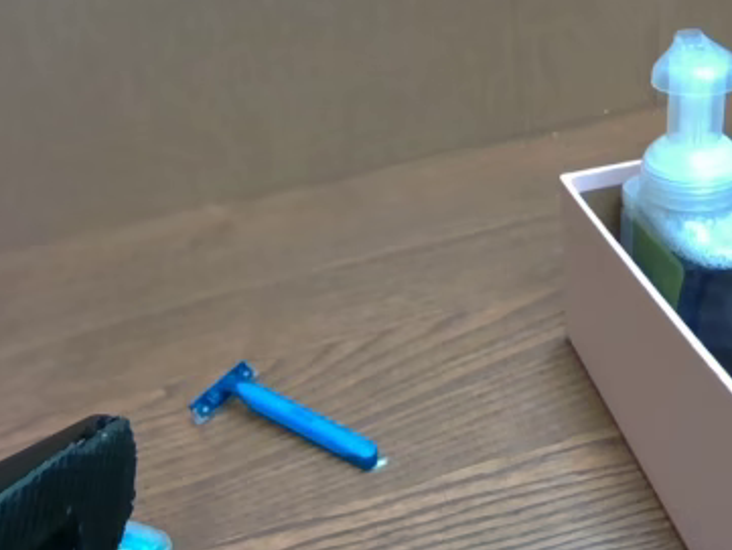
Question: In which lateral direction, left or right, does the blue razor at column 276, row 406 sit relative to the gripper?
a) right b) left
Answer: b

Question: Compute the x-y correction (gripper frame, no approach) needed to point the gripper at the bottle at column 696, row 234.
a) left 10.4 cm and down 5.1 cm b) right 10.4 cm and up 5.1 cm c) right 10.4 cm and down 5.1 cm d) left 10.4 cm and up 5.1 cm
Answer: c

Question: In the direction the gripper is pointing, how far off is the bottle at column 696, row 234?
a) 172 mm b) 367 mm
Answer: a

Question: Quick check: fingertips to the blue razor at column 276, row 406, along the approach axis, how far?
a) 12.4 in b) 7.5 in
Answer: b

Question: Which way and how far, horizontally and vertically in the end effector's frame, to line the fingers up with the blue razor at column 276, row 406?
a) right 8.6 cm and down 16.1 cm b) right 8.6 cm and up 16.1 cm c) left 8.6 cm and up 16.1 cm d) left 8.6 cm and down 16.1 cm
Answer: d

